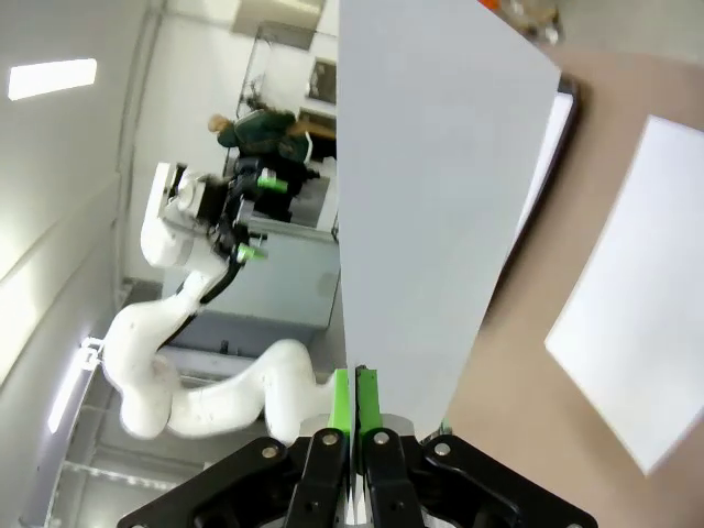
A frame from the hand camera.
Prompt: I'd like the distance from the camera to the surface at x=97, y=444.
a. 1.62 metres b. 2.58 metres
Response: b

Prompt: I'd like the distance from the camera to the surface at x=92, y=447.
a. 2.55 metres b. 4.57 metres
Response: a

Prompt: I'd like the distance from the camera to the surface at x=186, y=144.
a. 6.19 metres b. 3.79 metres c. 10.13 metres d. 2.31 metres
Response: b

Prompt: I'd like the distance from the camera to the surface at x=76, y=391.
a. 4.53 metres b. 2.85 metres
Response: b

Prompt: I'd like the distance from the camera to the surface at x=584, y=487.
a. 0.32 metres b. 0.17 metres
Response: a

